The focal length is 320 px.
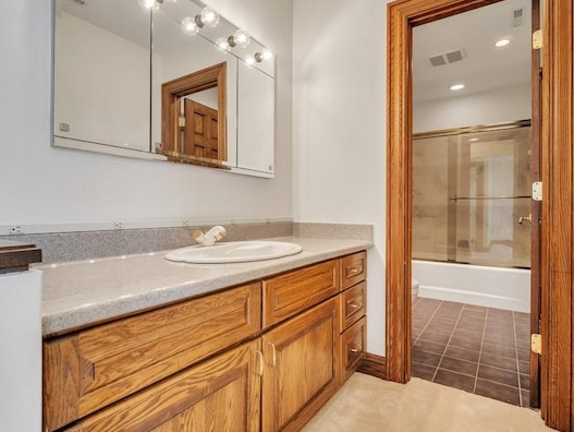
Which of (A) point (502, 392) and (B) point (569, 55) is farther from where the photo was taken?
(A) point (502, 392)

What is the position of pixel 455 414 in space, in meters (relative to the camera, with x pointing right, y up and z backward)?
(0.81, -0.95, -1.52)

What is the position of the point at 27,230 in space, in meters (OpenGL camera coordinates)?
(-0.80, -0.05, -0.99)

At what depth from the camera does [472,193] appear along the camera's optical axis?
3891mm

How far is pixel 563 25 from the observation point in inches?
56.8

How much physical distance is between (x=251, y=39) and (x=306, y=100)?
0.53 m

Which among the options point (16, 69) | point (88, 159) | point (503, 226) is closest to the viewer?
point (16, 69)

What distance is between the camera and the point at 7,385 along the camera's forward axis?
48 centimetres

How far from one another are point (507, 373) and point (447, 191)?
2547 millimetres

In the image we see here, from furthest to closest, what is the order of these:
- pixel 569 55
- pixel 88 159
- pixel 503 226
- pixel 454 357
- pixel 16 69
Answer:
pixel 503 226 → pixel 454 357 → pixel 569 55 → pixel 88 159 → pixel 16 69

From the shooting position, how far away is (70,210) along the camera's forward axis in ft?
3.61

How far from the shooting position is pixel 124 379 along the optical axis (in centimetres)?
69

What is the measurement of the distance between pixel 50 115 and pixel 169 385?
0.93m

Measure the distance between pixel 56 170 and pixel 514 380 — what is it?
2479mm

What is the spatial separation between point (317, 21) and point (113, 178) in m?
1.74

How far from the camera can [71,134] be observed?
111 cm

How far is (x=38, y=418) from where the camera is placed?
53 cm

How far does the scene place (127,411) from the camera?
0.69 metres

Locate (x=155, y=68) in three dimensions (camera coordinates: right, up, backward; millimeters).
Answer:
(-561, 626, -1386)

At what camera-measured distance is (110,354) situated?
2.17ft

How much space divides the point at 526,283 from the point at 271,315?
3115 millimetres

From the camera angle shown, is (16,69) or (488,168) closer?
(16,69)

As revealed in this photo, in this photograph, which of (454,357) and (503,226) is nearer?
(454,357)
